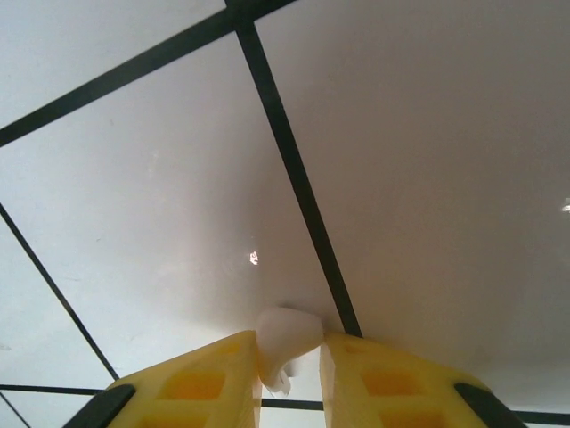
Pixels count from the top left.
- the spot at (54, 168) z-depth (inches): 3.6
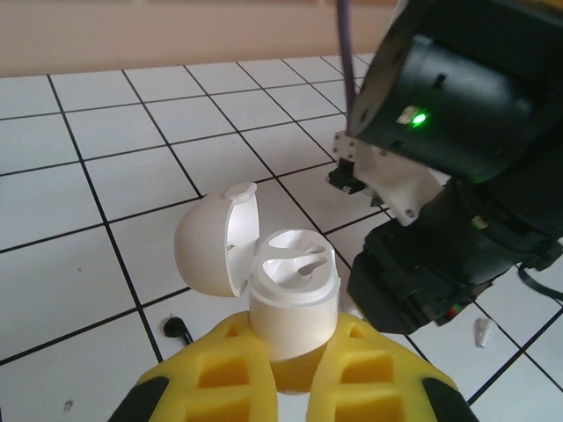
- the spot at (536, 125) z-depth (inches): 5.0
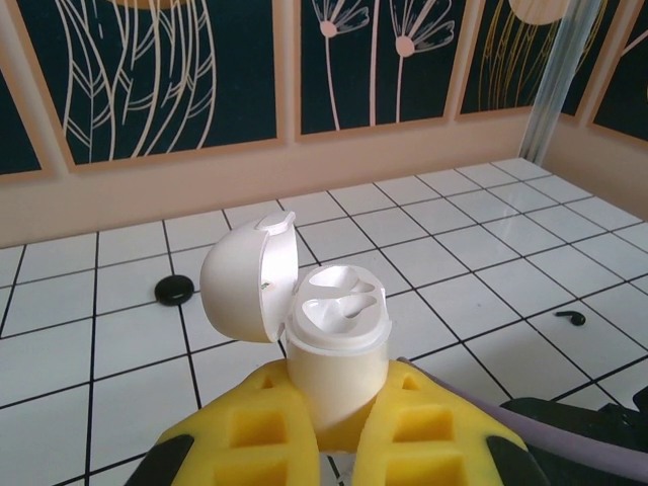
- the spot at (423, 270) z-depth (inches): 22.8
